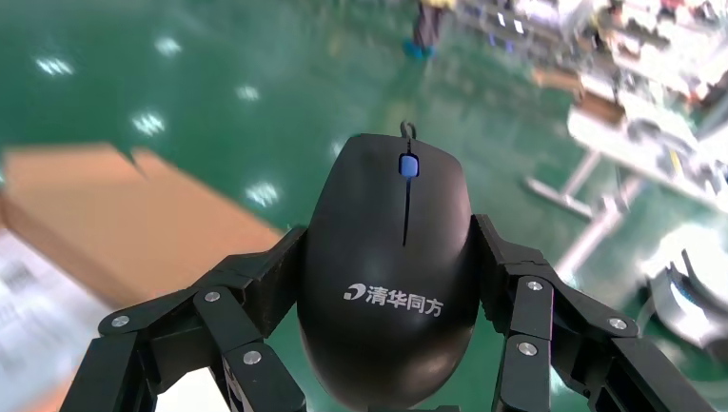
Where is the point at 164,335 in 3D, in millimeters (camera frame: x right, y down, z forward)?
(-48, 31, 99)

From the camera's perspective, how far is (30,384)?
342 mm

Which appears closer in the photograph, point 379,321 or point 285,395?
point 285,395

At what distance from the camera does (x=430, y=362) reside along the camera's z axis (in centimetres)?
12.0

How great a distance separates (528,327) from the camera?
3.72 inches

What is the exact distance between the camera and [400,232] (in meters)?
0.129

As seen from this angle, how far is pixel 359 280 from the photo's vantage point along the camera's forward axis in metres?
0.123

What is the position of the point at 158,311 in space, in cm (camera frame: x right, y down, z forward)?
(-5.1, 2.6, 10.2)

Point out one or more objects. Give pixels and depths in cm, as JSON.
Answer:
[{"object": "black mouse", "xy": [390, 271], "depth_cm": 12.3}]

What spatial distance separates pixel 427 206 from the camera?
0.136 metres

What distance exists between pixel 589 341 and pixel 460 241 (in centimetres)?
4.8

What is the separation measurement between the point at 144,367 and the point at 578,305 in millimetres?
108

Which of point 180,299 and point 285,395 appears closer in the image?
point 285,395

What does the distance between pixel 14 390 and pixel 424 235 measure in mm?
391

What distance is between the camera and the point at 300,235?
14.7cm

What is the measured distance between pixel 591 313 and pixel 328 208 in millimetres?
84

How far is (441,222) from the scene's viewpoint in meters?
0.135

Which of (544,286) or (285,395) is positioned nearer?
(285,395)
